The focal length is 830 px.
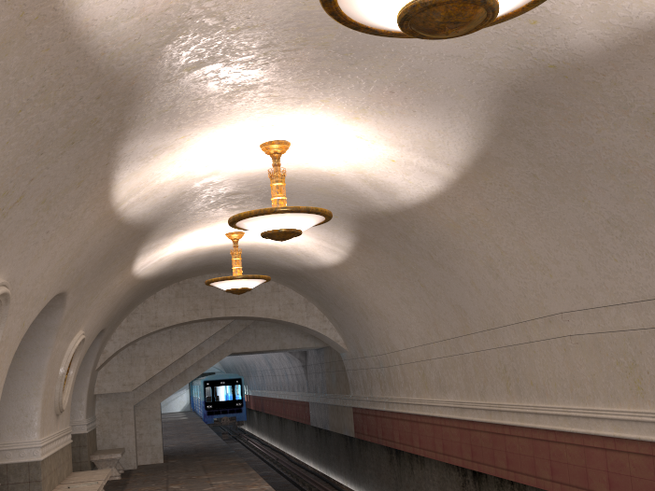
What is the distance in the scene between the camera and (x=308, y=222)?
309 inches

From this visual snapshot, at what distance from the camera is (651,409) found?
22.9 feet

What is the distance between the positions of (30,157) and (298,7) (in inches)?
73.6

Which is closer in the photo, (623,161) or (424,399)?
(623,161)

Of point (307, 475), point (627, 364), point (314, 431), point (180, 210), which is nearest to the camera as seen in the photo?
point (627, 364)

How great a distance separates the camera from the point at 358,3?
131 inches

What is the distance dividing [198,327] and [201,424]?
60.0ft

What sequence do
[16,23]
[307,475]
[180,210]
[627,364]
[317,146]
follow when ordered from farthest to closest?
[307,475] → [180,210] → [317,146] → [627,364] → [16,23]

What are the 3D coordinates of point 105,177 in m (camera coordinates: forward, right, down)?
(6.78, -1.81, -0.55)

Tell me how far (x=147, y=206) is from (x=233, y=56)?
141 inches

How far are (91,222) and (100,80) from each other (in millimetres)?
3036

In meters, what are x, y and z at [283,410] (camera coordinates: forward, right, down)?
(29.21, -1.56, 5.86)

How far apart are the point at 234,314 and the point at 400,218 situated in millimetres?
8136

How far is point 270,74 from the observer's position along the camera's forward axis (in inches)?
244

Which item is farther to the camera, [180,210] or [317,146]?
[180,210]

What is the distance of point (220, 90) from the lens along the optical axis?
20.4ft

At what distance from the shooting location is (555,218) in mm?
7293

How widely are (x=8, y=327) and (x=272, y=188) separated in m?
2.70

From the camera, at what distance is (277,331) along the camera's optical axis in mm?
19872

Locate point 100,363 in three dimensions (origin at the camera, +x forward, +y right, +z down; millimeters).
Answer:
(16608, -4576, 2384)

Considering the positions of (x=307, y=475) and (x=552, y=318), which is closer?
(x=552, y=318)

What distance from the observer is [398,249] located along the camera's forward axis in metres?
10.9

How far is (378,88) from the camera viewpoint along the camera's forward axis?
6.59m
